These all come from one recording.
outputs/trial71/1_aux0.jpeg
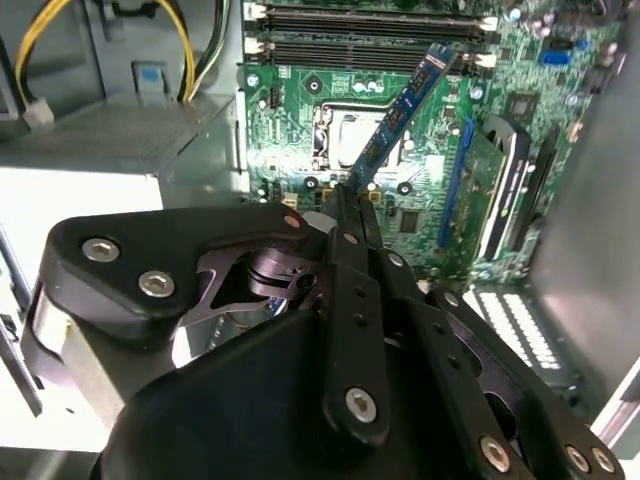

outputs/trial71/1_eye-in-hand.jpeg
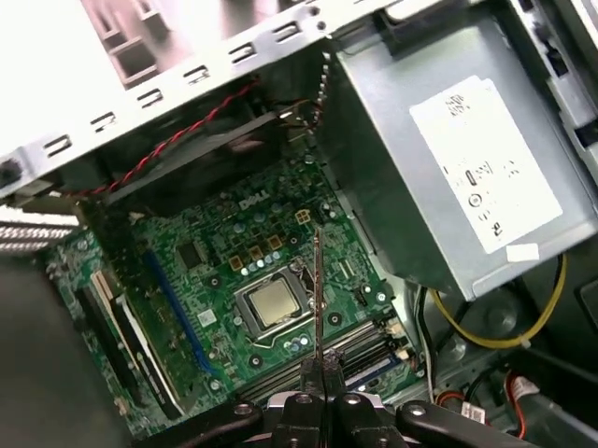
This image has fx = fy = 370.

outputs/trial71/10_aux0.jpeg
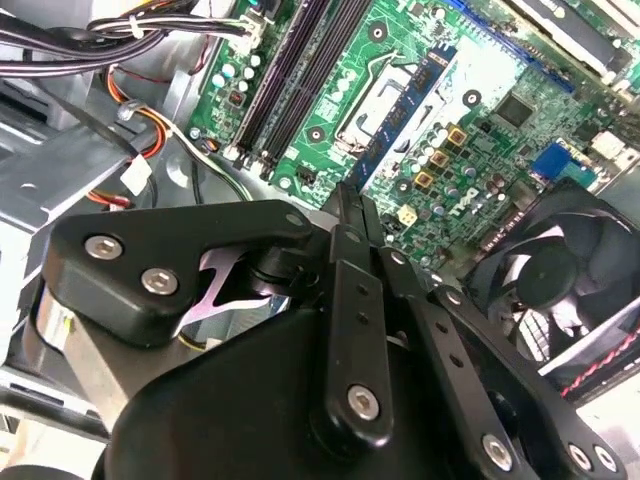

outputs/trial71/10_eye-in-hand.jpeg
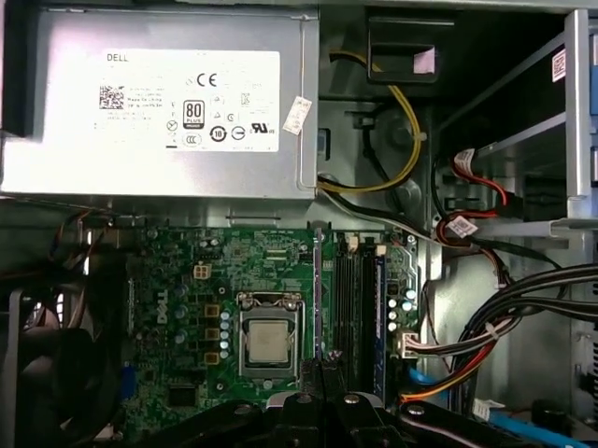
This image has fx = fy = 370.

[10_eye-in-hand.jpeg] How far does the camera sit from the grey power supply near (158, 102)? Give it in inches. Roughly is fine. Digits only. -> 6
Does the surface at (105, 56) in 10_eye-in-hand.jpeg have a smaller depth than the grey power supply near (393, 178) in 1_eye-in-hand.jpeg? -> Yes.
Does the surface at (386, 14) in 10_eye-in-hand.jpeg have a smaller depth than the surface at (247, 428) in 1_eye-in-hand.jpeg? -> No.
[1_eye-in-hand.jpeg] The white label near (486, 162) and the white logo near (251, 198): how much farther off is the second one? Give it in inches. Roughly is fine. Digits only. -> 5
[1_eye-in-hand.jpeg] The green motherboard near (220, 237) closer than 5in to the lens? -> No.
